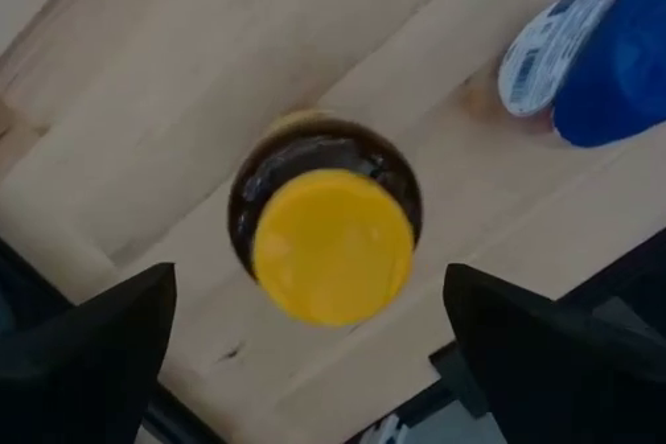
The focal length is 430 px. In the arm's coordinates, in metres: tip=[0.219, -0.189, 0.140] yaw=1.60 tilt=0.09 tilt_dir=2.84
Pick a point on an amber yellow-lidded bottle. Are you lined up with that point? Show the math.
Amber yellow-lidded bottle: pixel (331, 238)
Where the gripper would land: (311, 262)
Error right in the picture ≈ 0.005 m
Error up in the picture ≈ 0.007 m
Picture right, in the arm's axes = (cos(yaw), sin(yaw)) = (cos(1.60), sin(1.60)) = (-0.029, 1.000)
Picture up, in the arm's axes = (-sin(yaw), cos(yaw)) = (-1.000, -0.029)
Move = error right × picture right + error up × picture up = 0.005 × (-0.029, 1.000) + 0.007 × (-1.000, -0.029) = (-0.007, 0.005) m
Goal = tip + move = (0.219, -0.189) + (-0.007, 0.005) = (0.212, -0.184) m
Distance to move = √((-0.007)² + 0.005²) = 0.009 m
Lined up (within 0.02 m)? 0.009 < 0.02, so yes
